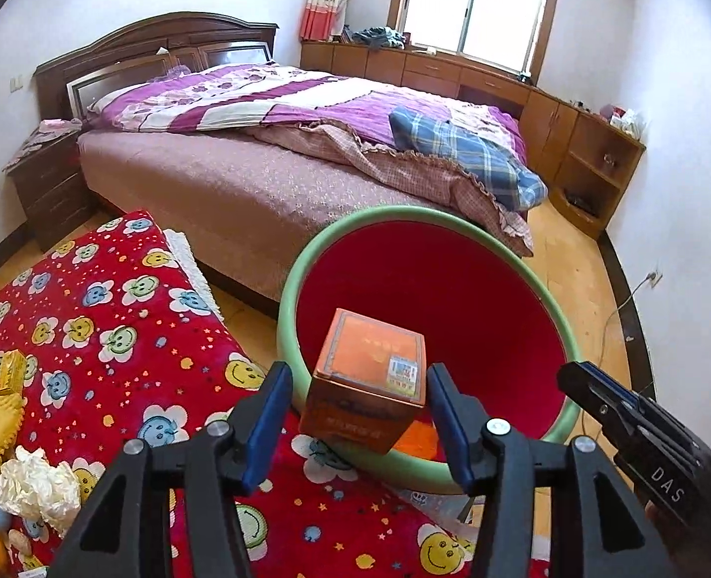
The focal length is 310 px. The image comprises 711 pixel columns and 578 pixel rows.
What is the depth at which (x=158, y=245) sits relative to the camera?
0.870 ft

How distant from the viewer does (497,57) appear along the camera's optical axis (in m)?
2.128

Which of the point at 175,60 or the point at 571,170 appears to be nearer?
the point at 175,60

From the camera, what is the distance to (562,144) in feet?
5.824

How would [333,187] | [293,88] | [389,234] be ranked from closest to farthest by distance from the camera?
[389,234] → [333,187] → [293,88]

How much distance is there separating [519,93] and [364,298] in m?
2.673

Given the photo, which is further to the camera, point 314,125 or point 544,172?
point 544,172

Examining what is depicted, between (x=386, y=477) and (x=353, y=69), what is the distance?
3.201m

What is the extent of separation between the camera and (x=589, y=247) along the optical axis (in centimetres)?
155.5

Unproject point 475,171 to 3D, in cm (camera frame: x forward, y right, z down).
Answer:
(49.9, 21.8, -21.4)

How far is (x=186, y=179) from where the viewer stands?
66.7 cm

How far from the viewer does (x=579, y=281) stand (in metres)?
1.271

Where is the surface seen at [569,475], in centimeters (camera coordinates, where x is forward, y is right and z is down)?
(5.4, 5.5, 4.8)

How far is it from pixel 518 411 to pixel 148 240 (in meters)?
0.400

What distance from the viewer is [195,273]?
0.321 meters

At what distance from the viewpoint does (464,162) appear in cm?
50.9

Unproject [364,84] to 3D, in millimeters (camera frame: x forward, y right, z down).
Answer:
(1555, 48, -1235)

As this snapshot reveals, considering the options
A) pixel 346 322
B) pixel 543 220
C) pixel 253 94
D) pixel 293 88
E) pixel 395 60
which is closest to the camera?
pixel 346 322

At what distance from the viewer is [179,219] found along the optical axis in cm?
76.6

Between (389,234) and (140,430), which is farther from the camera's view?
(389,234)

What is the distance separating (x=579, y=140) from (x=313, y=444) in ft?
8.368

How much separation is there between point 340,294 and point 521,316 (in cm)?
18.1

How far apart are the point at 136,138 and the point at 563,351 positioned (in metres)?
1.340
